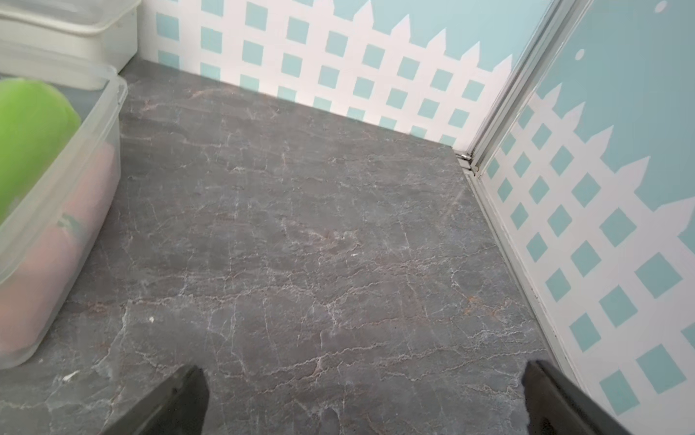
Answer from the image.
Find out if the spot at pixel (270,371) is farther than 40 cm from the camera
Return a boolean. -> False
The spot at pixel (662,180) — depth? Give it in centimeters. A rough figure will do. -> 31 cm
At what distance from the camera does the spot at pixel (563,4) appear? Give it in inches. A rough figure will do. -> 18 in
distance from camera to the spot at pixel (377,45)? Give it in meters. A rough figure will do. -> 0.51 m
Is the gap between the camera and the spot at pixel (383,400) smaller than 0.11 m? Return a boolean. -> False
